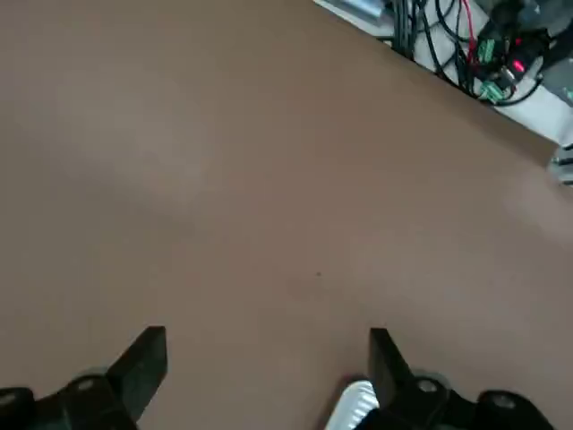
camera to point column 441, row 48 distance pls Depth: 45.7 centimetres.
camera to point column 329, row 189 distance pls Depth: 44.5 centimetres.
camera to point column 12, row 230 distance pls Depth: 42.6 centimetres.
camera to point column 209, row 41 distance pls Depth: 43.8 centimetres.
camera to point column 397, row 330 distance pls Depth: 45.0 centimetres.
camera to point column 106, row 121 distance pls Depth: 43.2 centimetres.
